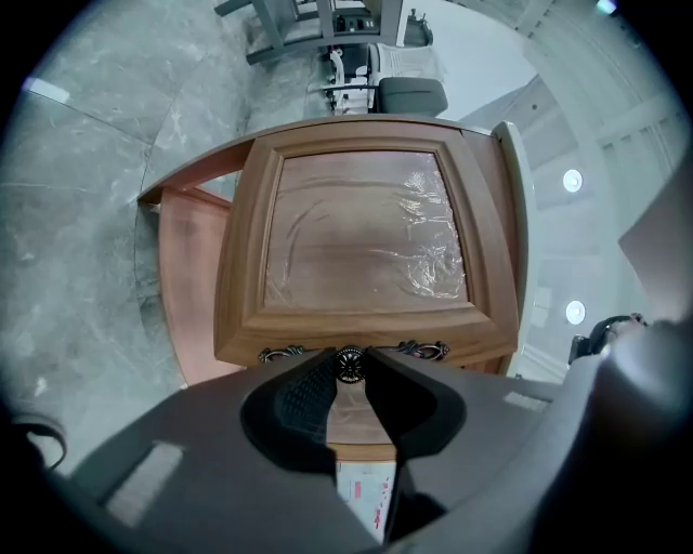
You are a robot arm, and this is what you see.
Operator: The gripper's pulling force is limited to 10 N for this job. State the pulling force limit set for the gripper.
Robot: 10 N
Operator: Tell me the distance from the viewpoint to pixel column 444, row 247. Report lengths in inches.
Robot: 5.3 inches
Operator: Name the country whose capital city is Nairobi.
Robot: Kenya
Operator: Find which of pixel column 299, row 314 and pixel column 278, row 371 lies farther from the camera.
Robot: pixel column 299, row 314
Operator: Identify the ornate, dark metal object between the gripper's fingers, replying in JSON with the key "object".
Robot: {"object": "handle"}
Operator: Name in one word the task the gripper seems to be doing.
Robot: Opening
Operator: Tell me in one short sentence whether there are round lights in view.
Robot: Yes, there are round lights in view.
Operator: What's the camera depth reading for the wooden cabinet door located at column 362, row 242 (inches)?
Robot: 5.4 inches
